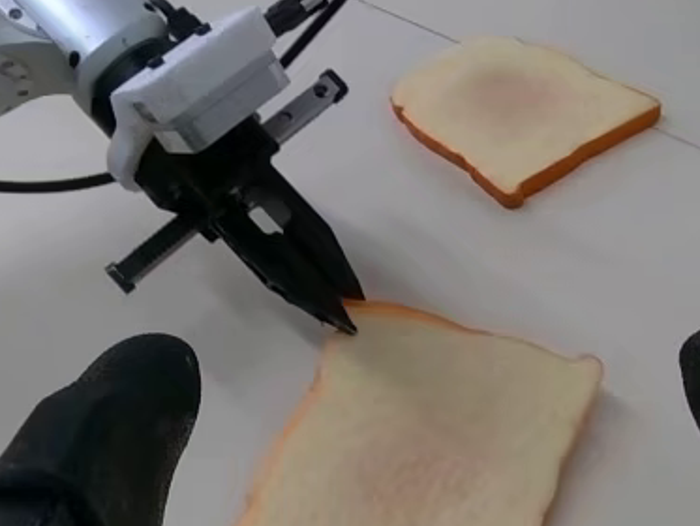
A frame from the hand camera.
Estimate the true distance between the spot at pixel (513, 239) and the spot at pixel (250, 440). Answer in mm. A rough figure will do. Answer in a sentence.
Answer:
The distance separating the spot at pixel (513, 239) and the spot at pixel (250, 440) is roughly 154 mm.
Depth reading at the spot at pixel (513, 239) (mm)? A rough figure will do. Tell me briefly.
Answer:
The spot at pixel (513, 239) sits 355 mm from the camera.
Tell me the distance from the camera to the spot at pixel (304, 233). Answer in mm. A rough figure will do. Answer in a sentence.
Answer:
Seen from the camera, the spot at pixel (304, 233) lies at a depth of 299 mm.
which is nearer, the spot at pixel (147, 106) or the spot at pixel (250, 440)
Answer in a sentence.
Answer:
Comparing the spot at pixel (147, 106) and the spot at pixel (250, 440), the smaller distance from the camera belongs to the spot at pixel (147, 106).
What is the Euclidean distance between the spot at pixel (532, 200) and the spot at pixel (147, 106) (mm)? A rough figure will do. Answer in a sentence.
Answer:
In the real scene, the spot at pixel (532, 200) and the spot at pixel (147, 106) are separated by 203 mm, point to point.
Verify: the spot at pixel (532, 200) has smaller depth from the camera than the spot at pixel (10, 59).
Answer:
Nope.
